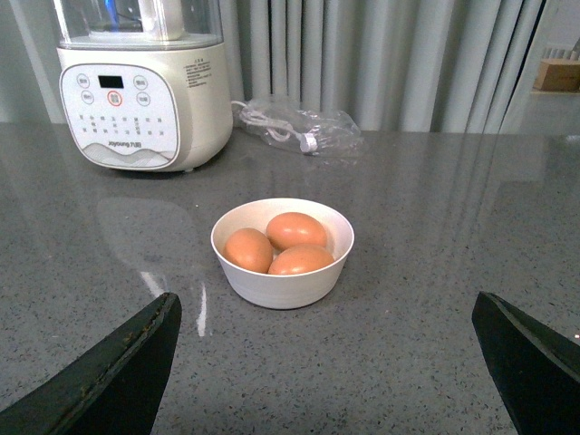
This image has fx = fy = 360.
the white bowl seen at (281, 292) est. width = 10.8 cm.
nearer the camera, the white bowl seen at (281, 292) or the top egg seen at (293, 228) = The white bowl.
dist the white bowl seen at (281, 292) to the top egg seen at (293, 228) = 7.3 cm.
